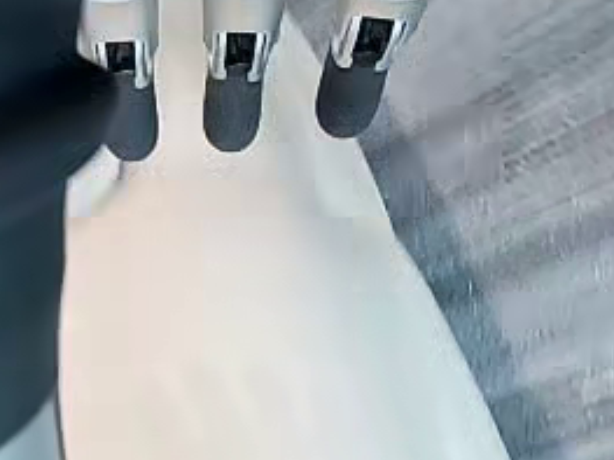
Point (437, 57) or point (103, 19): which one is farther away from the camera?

Point (437, 57).

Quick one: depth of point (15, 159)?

About 0.053 m.

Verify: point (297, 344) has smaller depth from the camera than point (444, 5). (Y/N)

Y.

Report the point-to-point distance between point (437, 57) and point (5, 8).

About 0.594 m.

